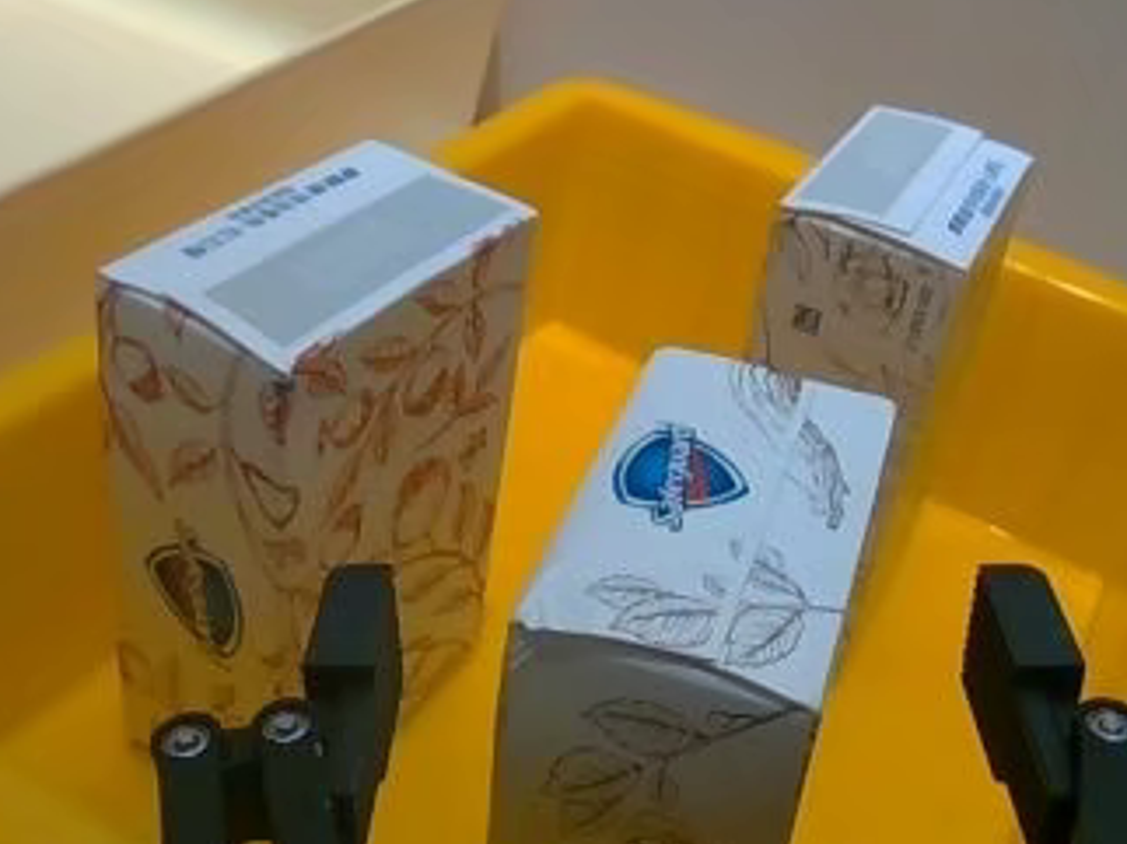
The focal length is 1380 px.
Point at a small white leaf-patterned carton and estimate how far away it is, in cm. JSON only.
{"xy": [306, 351], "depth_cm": 17.8}
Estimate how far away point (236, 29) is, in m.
0.48
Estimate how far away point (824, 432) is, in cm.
18.0
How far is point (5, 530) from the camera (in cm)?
21.4
